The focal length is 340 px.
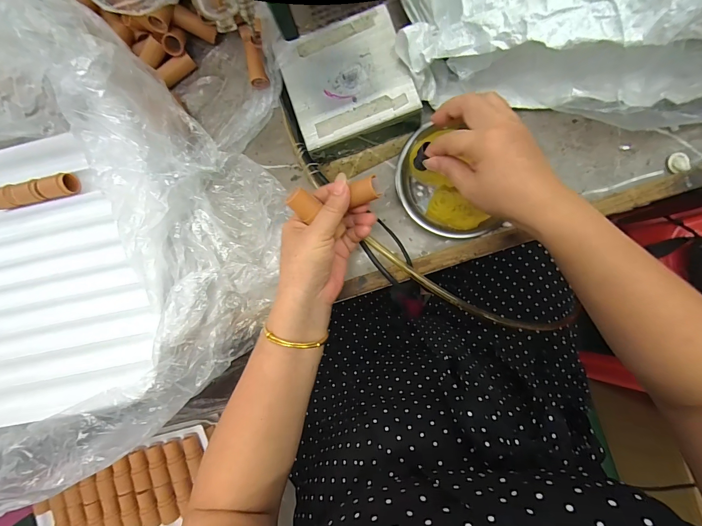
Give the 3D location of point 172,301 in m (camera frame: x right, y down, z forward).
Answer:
(-0.177, 0.040, 0.333)

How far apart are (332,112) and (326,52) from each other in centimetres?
6.2

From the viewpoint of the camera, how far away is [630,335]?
0.268m

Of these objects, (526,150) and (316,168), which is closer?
(526,150)

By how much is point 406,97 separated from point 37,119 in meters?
0.428

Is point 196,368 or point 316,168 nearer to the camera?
point 196,368

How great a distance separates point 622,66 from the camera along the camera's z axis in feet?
1.157

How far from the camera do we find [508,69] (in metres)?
0.368

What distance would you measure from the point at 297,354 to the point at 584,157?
0.360 m

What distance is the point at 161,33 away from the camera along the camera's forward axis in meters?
0.374

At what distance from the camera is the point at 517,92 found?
36.6cm

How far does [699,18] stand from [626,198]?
0.143 m

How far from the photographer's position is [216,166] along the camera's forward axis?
36.4 cm

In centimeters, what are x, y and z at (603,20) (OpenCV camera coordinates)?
(19.7, -18.8, 27.1)

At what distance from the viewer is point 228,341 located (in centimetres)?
34.0

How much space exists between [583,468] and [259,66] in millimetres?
482

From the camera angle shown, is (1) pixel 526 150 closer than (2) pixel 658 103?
Yes

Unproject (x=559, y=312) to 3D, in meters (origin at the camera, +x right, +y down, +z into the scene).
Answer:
(0.268, 0.064, 0.434)

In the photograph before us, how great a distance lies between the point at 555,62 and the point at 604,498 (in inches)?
15.39

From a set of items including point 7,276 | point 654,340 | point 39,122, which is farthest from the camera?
point 7,276

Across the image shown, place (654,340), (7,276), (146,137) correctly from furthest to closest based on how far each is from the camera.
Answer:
(7,276) > (146,137) > (654,340)

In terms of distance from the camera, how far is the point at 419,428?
0.925ft

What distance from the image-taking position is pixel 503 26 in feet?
0.947
